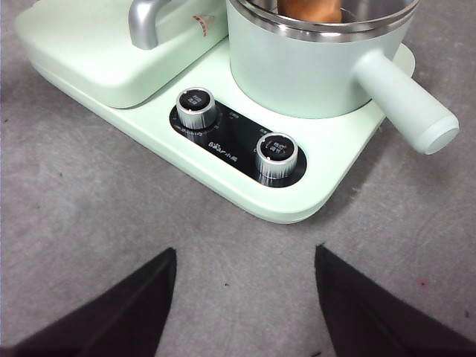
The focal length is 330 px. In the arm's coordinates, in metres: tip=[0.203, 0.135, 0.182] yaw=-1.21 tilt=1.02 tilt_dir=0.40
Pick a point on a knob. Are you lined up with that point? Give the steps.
Knob: at (195, 102)
Where the gripper would land if it went straight down: (255, 349)
Offset right in the picture ≈ -0.046 m
Offset up in the picture ≈ 0.175 m
Picture right, in the arm's axes = (cos(yaw), sin(yaw)) = (cos(-1.21), sin(-1.21)) = (0.353, -0.936)
Picture up, in the arm's axes = (-sin(yaw), cos(yaw)) = (0.936, 0.353)
Move = offset right × picture right + offset up × picture up = -0.046 × (0.353, -0.936) + 0.175 × (0.936, 0.353) = (0.148, 0.105) m
Target = tip + move = (0.203, 0.135) + (0.148, 0.105) = (0.351, 0.240) m
Distance to move = √(0.148² + 0.105²) = 0.181 m
Lined up (within 0.02 m)? 0.181 ≥ 0.02, so no
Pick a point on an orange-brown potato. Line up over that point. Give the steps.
Orange-brown potato: at (311, 13)
Where the gripper would land if it went straight down: (255, 349)
Offset right in the picture ≈ 0.050 m
Offset up in the picture ≈ 0.213 m
Picture right, in the arm's axes = (cos(yaw), sin(yaw)) = (cos(-1.21), sin(-1.21)) = (0.353, -0.936)
Picture up, in the arm's axes = (-sin(yaw), cos(yaw)) = (0.936, 0.353)
Move = offset right × picture right + offset up × picture up = 0.050 × (0.353, -0.936) + 0.213 × (0.936, 0.353) = (0.217, 0.028) m
Target = tip + move = (0.203, 0.135) + (0.217, 0.028) = (0.420, 0.163) m
Distance to move = √(0.217² + 0.028²) = 0.219 m
Already lined up (within 0.02 m)? 0.219 ≥ 0.02, so no
